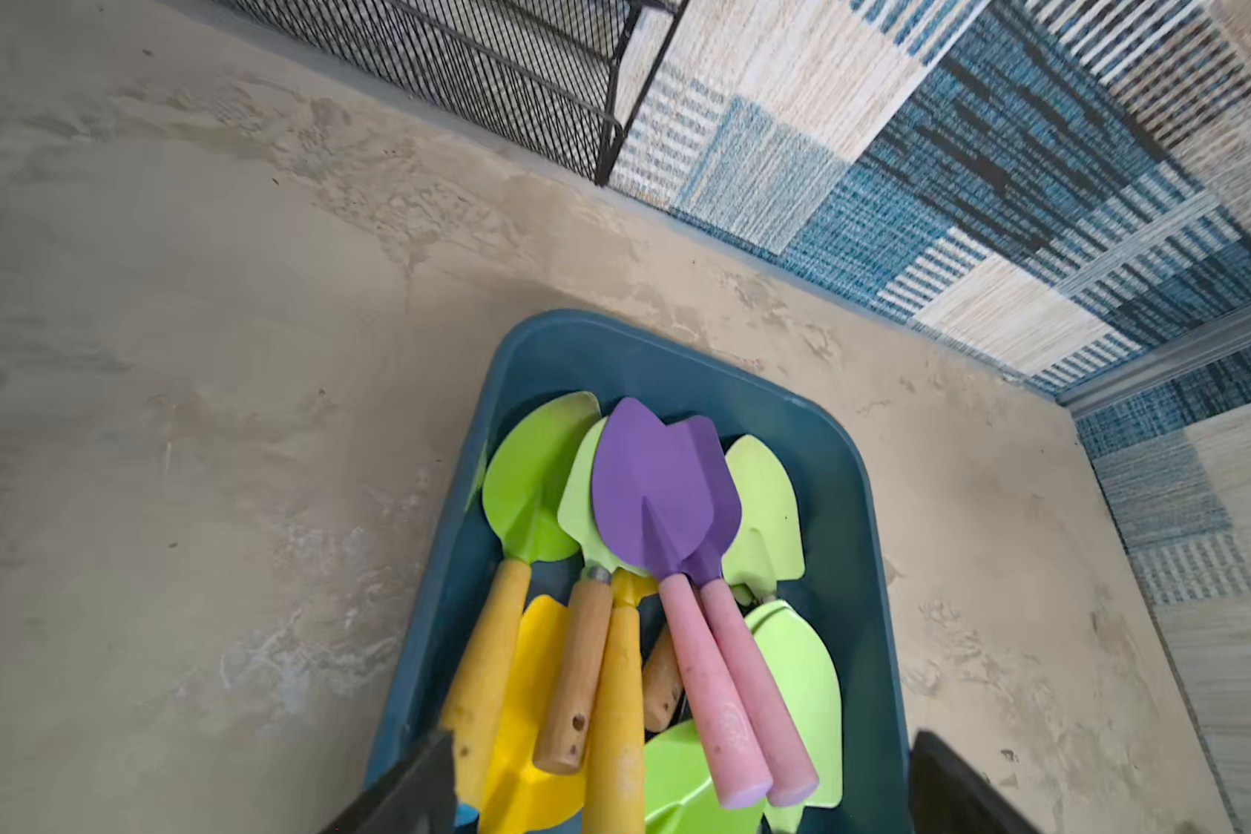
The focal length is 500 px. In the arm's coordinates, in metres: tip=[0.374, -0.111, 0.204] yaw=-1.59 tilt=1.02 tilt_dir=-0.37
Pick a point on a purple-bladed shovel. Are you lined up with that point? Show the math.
Purple-bladed shovel: pixel (650, 487)
Where the gripper would land if lowered straight down: (508, 703)
Offset right in the image ≈ 0.065 m
Offset up in the image ≈ 0.110 m
Image right, in the arm's axes = (cos(yaw), sin(yaw)) = (cos(-1.59), sin(-1.59)) = (-0.019, -1.000)
Image up, in the arm's axes = (-sin(yaw), cos(yaw)) = (1.000, -0.019)
Move = offset right × image right + offset up × image up = 0.065 × (-0.019, -1.000) + 0.110 × (1.000, -0.019) = (0.109, -0.067) m
New position = tip + move = (0.374, -0.111) + (0.109, -0.067) = (0.483, -0.178) m
Distance to move = √(0.109² + (-0.067)²) = 0.128 m
Lined up (within 0.02 m)? 0.128 ≥ 0.02, so no
